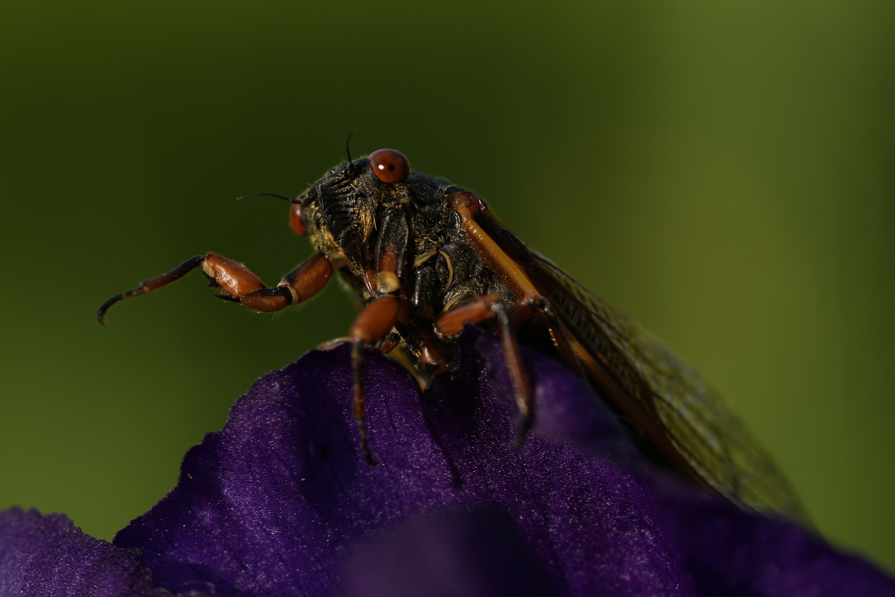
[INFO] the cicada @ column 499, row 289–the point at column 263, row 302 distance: 1 centimetre
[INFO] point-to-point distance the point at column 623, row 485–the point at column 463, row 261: 2 centimetres
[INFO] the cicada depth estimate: 6 centimetres
